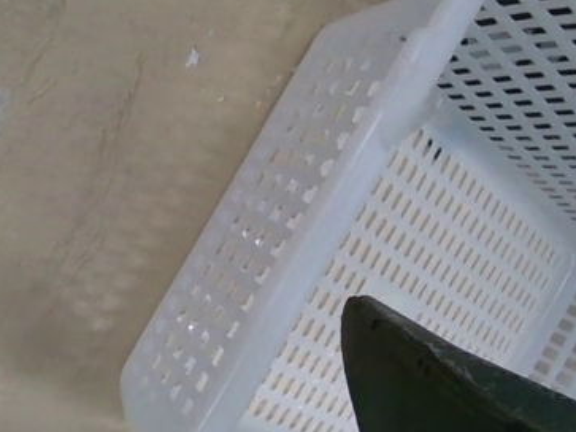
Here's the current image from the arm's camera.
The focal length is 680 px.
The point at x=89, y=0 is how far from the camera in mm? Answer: 242 millimetres
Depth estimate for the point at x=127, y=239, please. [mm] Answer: 282 millimetres
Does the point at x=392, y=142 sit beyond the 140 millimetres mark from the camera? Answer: yes
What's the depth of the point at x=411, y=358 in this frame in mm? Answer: 112 millimetres
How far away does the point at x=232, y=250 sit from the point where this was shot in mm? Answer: 263 millimetres
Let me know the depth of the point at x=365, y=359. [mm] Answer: 135 millimetres
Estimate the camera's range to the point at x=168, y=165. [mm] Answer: 284 millimetres
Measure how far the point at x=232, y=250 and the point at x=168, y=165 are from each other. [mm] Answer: 49 millimetres
